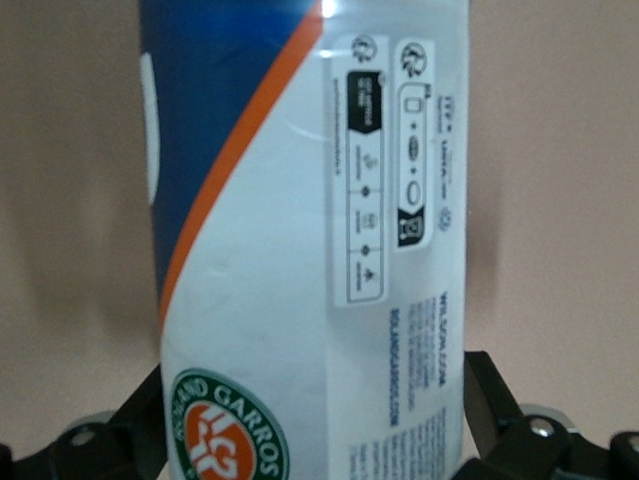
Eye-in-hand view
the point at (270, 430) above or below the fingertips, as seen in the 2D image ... below
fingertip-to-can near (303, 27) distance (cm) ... 12.0
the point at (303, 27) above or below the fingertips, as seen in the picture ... above
